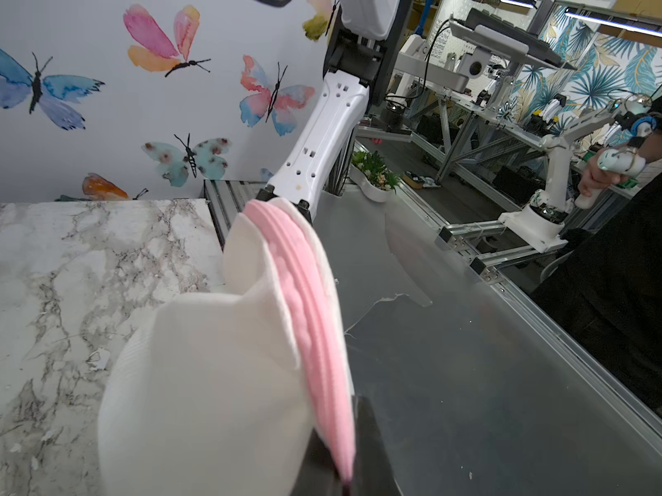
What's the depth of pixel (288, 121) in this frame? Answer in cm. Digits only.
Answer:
62.6
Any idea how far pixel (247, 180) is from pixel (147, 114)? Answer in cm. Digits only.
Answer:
21.8
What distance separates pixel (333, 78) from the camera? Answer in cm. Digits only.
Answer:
38.2
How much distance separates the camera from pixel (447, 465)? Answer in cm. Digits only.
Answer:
31.9
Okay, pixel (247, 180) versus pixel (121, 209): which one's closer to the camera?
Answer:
pixel (121, 209)
